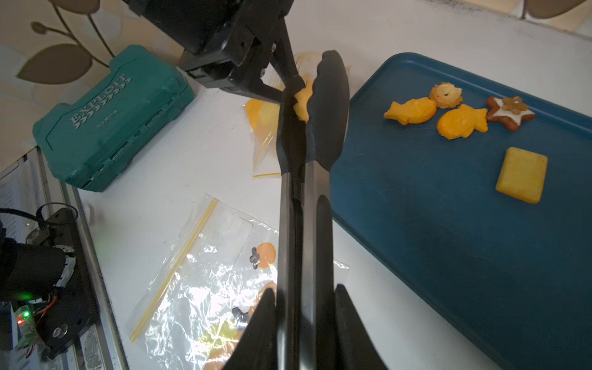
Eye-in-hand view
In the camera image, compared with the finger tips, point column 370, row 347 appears lower.
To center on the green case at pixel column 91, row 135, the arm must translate left.
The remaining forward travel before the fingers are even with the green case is 0.28 meters.
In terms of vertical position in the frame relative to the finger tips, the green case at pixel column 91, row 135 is further up.
